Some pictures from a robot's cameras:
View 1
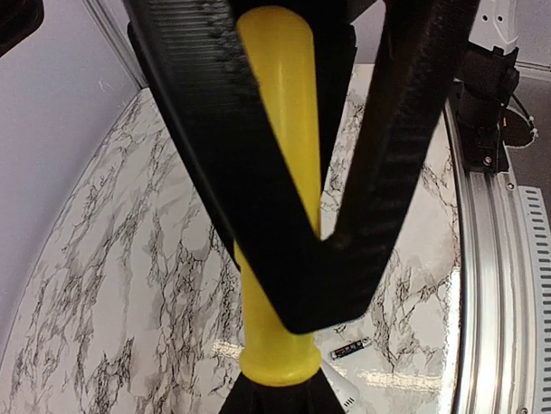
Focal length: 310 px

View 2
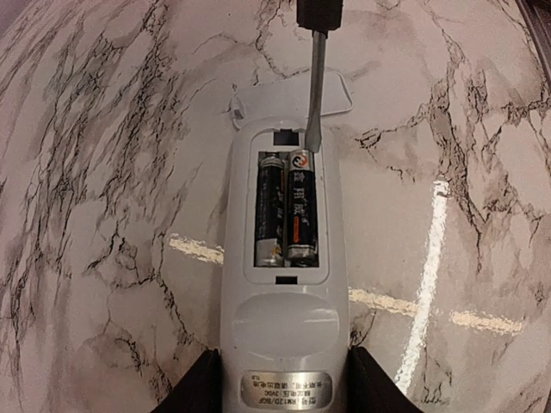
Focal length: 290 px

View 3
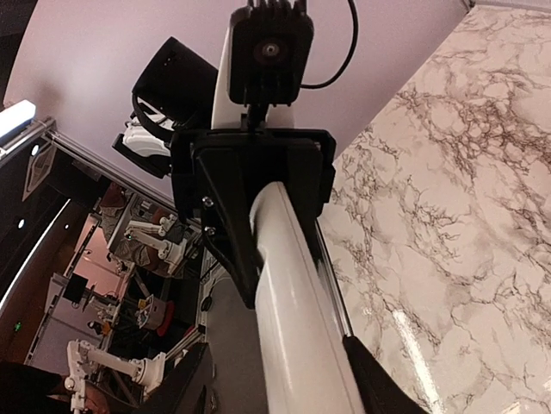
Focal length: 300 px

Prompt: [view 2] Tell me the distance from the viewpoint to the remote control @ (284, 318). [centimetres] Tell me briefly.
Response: Approximately 8.5 cm.

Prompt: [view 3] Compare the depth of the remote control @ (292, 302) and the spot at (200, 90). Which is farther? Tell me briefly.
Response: Looks like the spot at (200, 90).

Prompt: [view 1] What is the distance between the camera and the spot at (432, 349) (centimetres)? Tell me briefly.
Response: Close to 25.7 cm.

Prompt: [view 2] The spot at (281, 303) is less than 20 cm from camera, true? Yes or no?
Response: yes

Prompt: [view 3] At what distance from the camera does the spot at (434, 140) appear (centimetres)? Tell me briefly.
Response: Roughly 48.6 cm from the viewpoint.

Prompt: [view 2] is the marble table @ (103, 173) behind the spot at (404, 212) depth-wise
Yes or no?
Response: yes

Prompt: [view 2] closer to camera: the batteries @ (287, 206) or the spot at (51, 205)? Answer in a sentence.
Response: That's the batteries @ (287, 206).

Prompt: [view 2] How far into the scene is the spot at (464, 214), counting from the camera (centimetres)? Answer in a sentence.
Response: Its depth is about 11.6 cm.

